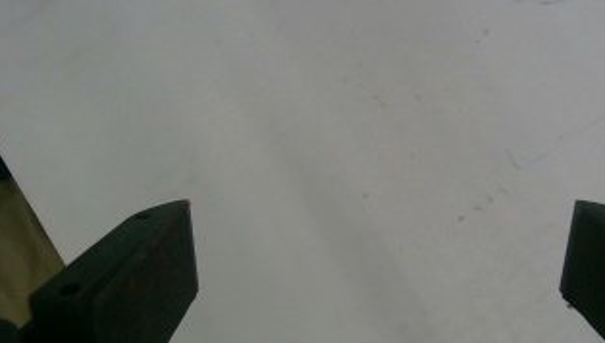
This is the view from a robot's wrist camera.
Relative to the camera, pixel (209, 91) sits at a depth of 10 in.
The estimated depth of pixel (54, 166) from the camera is 10 in.
Measured from the camera, pixel (370, 54) is 10 in away.
